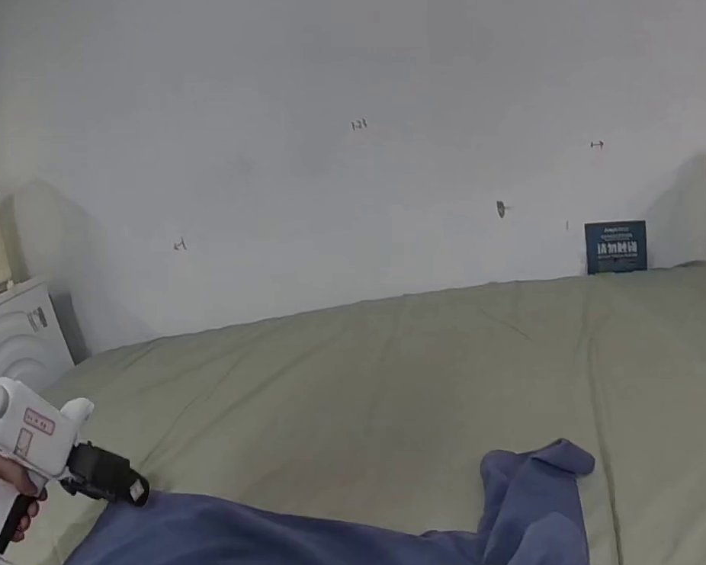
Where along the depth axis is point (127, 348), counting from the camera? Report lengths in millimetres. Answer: 1373 mm
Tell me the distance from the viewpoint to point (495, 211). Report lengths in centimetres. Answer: 111.4 cm
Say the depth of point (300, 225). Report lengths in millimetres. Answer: 1269 mm
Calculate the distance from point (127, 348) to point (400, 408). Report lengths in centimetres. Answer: 118.0 cm
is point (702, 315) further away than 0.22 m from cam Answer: yep
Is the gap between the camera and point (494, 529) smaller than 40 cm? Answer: yep
